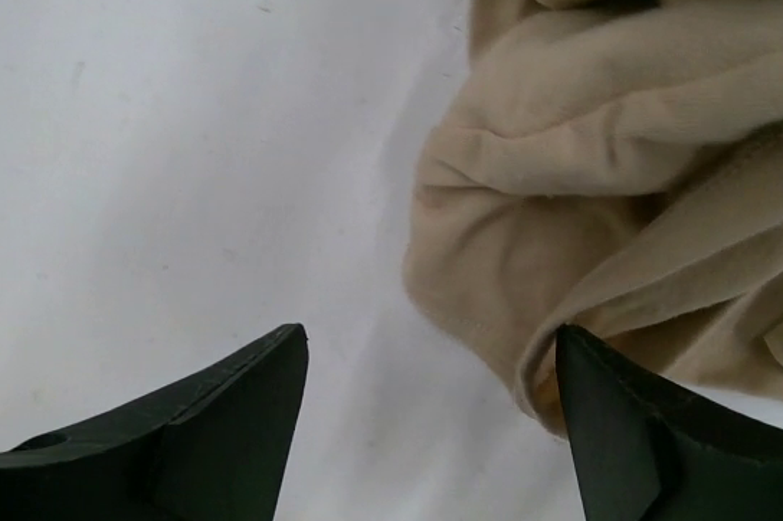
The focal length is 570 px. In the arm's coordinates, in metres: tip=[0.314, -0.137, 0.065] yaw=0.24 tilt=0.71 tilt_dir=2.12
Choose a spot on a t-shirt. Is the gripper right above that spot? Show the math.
T-shirt: at (632, 140)
Where the gripper would land: (458, 302)
Offset right in the picture ≈ 0.049 m
Offset up in the picture ≈ 0.051 m
Picture right, in the arm's axes = (cos(yaw), sin(yaw)) = (cos(0.24), sin(0.24)) = (0.971, 0.238)
Picture up, in the arm's axes = (-sin(yaw), cos(yaw)) = (-0.238, 0.971)
Move = offset right × picture right + offset up × picture up = 0.049 × (0.971, 0.238) + 0.051 × (-0.238, 0.971) = (0.035, 0.061) m
New position = tip + move = (0.314, -0.137) + (0.035, 0.061) = (0.349, -0.076) m
Distance to move = √(0.035² + 0.061²) = 0.070 m
Lined up (within 0.02 m)? 0.070 ≥ 0.02, so no
